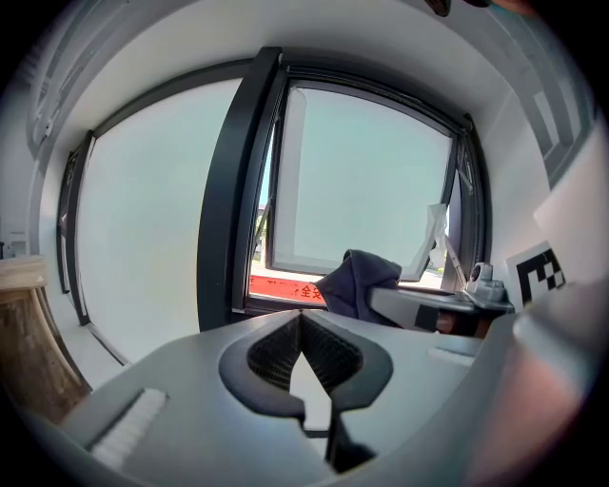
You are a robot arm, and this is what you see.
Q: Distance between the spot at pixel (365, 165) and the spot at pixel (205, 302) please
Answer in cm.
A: Close to 68.8 cm.
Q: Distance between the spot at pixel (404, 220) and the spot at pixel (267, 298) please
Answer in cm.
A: Close to 64.7 cm.
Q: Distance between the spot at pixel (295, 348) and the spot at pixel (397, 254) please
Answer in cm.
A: Close to 71.2 cm.
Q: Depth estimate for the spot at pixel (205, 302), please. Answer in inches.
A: Around 10.9 in.
